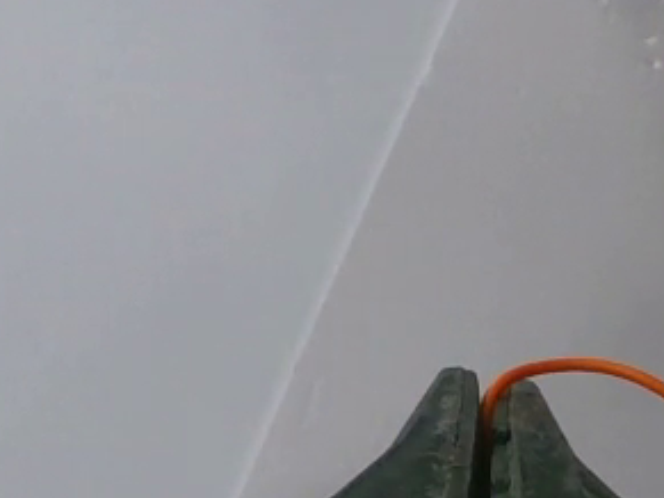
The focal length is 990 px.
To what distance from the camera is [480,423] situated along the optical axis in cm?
11.6

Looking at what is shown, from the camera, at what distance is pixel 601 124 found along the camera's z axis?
0.567 meters

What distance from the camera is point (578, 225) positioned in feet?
1.870

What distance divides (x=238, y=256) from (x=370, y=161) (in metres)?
0.093

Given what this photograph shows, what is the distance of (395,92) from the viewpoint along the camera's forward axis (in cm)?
57.2

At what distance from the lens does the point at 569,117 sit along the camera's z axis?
1.862 feet

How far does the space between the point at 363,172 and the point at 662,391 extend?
21.9 cm

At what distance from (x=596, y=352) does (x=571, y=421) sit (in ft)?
0.144

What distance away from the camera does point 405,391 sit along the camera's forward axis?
0.577 m

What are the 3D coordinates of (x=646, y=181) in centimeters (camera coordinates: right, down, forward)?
(18.8, -4.0, 56.8)

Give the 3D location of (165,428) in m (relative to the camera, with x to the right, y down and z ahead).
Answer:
(-0.092, 0.102, 0.583)

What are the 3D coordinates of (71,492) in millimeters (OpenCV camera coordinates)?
(-143, 138, 585)

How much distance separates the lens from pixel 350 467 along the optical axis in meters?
0.580

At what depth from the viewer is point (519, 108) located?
56.9cm

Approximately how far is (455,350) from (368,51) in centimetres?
18.0

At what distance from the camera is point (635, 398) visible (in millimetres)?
573

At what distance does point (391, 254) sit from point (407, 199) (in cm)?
3.3

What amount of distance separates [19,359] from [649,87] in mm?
392
